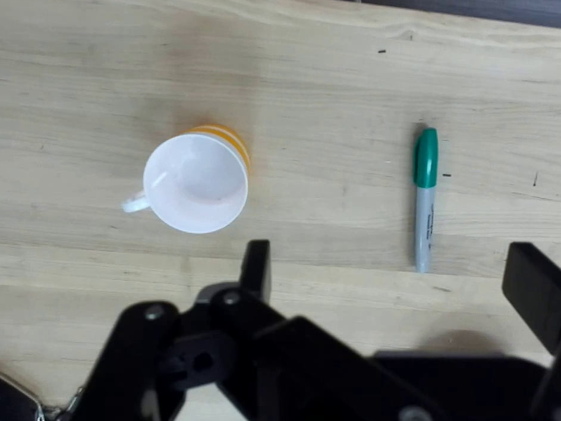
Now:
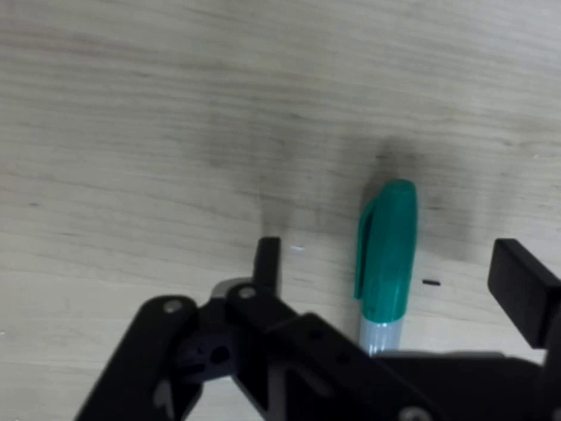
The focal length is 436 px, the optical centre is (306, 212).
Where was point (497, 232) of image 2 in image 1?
[474, 149]
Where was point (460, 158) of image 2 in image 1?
[454, 117]
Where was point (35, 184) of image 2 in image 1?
[284, 140]
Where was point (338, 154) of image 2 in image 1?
[403, 120]
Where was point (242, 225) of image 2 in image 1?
[364, 153]
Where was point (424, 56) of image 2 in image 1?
[435, 77]
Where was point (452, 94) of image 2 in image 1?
[448, 91]
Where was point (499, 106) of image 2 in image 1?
[468, 94]
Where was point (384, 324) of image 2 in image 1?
[427, 189]
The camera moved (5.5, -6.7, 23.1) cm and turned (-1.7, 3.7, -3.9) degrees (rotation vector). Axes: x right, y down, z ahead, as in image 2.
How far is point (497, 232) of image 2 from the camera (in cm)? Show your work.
Match in image 1: (474, 149)
Lens distortion: small
With the camera's turn undone = (474, 149) rotated by (1.7, -3.7, 3.9) degrees = (447, 148)
Disparity in y = 148 - 232 = -84 px
Pixels from centre = 148 - 212 = -64 px
Depth = (focal length * move down - pixels from centre * move ahead) / disparity = (436 * (-6.7) - (-64) * 23.1) / (-84) = (-2921.2 - (-1478.4)) / (-84) = -1442.8 / (-84) = 17.2 cm
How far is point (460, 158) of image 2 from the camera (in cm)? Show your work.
Match in image 1: (454, 117)
Lens distortion: small
With the camera's turn undone = (454, 117) rotated by (1.7, -3.7, 3.9) degrees = (431, 115)
Disparity in y = 115 - 158 = -43 px
Pixels from centre = 115 - 212 = -97 px
Depth = (focal length * move down - pixels from centre * move ahead) / disparity = (436 * (-6.7) - (-97) * 23.1) / (-43) = (-2921.2 - (-2240.7)) / (-43) = -680.5 / (-43) = 15.8 cm
